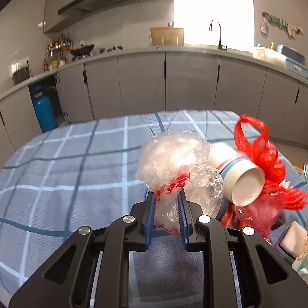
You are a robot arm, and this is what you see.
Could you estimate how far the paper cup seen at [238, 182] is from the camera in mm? 137
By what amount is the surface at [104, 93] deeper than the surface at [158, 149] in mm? 1161
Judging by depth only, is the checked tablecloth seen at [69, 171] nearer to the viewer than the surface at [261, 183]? No.
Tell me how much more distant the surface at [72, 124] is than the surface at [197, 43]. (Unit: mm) 406
